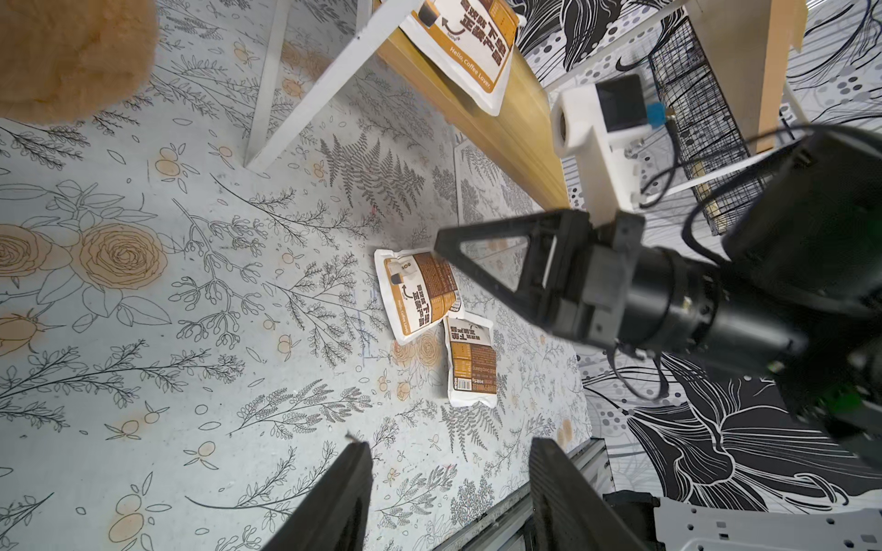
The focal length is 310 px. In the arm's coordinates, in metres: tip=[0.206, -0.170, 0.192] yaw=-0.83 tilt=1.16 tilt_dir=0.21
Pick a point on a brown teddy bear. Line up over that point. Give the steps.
Brown teddy bear: pixel (78, 48)
Spot straight below the gripper: (235, 443)
Gap right in the image ≈ -0.127 m
Gap up in the image ≈ 0.156 m
Image right, in the arm's axes = (cos(yaw), sin(yaw)) = (cos(-0.83), sin(-0.83)) = (0.675, -0.738)
Image up, in the arm's axes = (-sin(yaw), cos(yaw)) = (0.738, 0.675)
Move = gap right × image right + gap up × image up = -0.127 × (0.675, -0.738) + 0.156 × (0.738, 0.675) = (0.029, 0.199) m
Goal = tip + move = (0.206, -0.170) + (0.029, 0.199) = (0.235, 0.029) m
Distance to move = √(0.029² + 0.199²) = 0.201 m
Lined up to begin with (within 0.02 m)? 0.201 ≥ 0.02, so no
